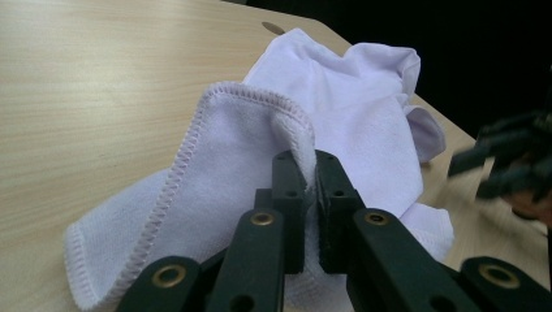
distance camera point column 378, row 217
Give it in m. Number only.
0.072
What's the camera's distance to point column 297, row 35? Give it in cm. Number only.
48.1
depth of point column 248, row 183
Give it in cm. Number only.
12.2
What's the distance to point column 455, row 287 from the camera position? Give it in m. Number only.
0.048
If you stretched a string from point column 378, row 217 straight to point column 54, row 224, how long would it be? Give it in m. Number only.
0.154
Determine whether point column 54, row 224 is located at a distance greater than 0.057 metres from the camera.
Yes
